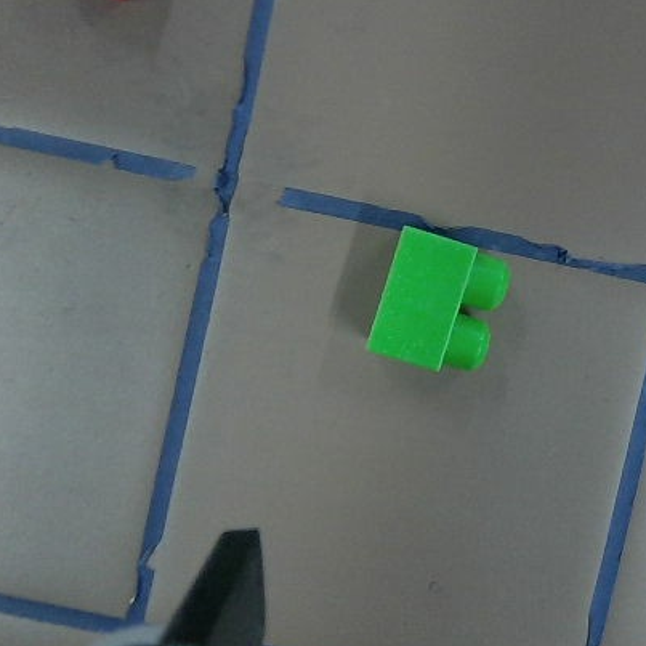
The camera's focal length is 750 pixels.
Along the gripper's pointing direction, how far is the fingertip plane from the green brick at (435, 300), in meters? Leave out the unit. 0.201
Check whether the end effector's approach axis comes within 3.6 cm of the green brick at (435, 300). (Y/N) Y
